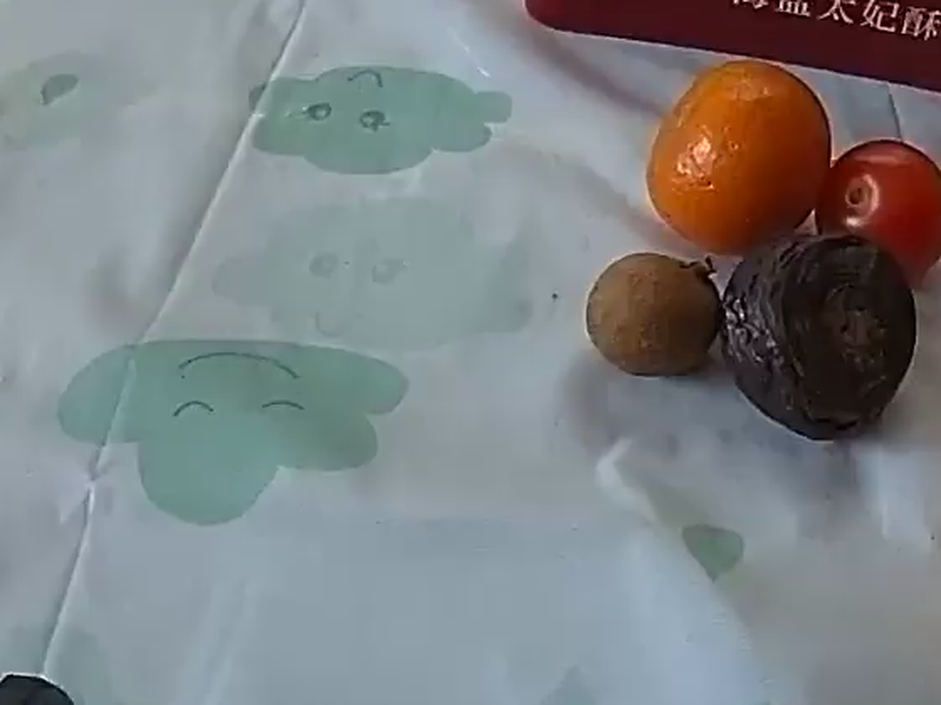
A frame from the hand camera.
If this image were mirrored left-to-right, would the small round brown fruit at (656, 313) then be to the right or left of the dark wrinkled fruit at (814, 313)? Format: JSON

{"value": "right"}

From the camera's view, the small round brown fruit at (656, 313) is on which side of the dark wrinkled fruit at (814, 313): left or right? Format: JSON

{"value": "left"}

